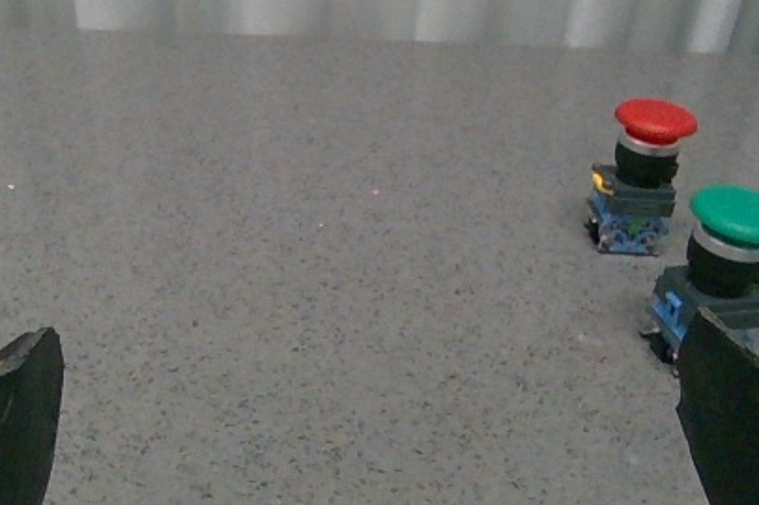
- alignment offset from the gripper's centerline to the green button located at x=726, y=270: Right by 6.3 in, then down by 4.0 in
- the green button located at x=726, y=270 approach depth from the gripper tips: 6.1 in
